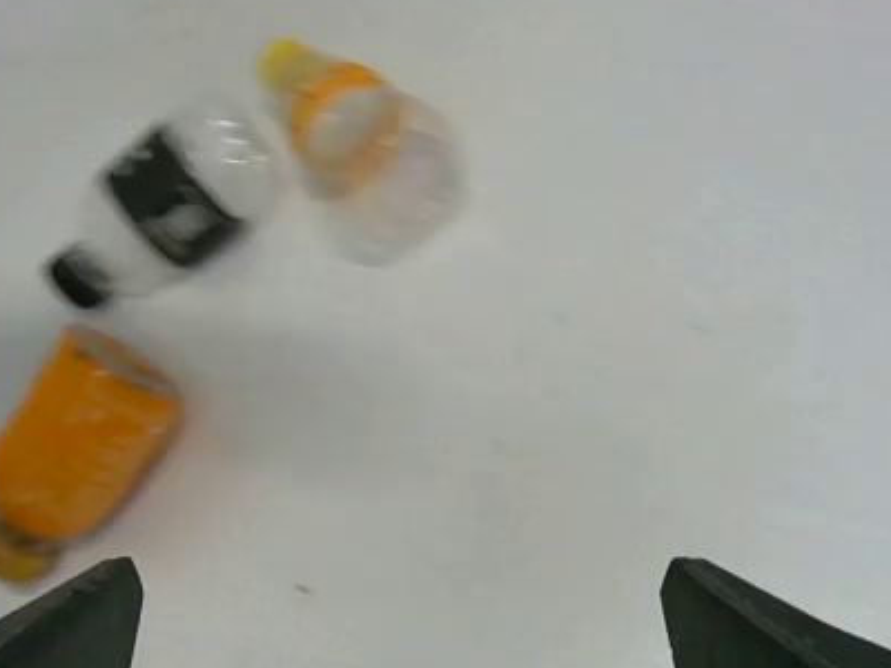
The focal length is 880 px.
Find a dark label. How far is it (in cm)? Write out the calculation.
Location: (163, 201)
Endpoints: (128, 152), (212, 253)
Apparent size = sqrt((212 - 128)**2 + (253 - 152)**2) = 131 px
Physical size ~ 6.4 cm
Depth = focal length * physical size / apparent size = 880 * 6.4 / 131 = 43.0 cm
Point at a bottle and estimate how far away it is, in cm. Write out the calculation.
Location: (94, 424)
Endpoints: (7, 425), (122, 502)
Apparent size = sqrt((122 - 7)**2 + (502 - 425)**2) = 138 px
Physical size ~ 6.0 cm
Depth = focal length * physical size / apparent size = 880 * 6.0 / 138 = 38.3 cm
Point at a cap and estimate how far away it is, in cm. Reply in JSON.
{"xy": [5, 553], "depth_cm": 39.3}
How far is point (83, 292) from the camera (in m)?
0.468
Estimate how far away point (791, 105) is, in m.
0.408
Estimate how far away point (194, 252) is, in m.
0.458
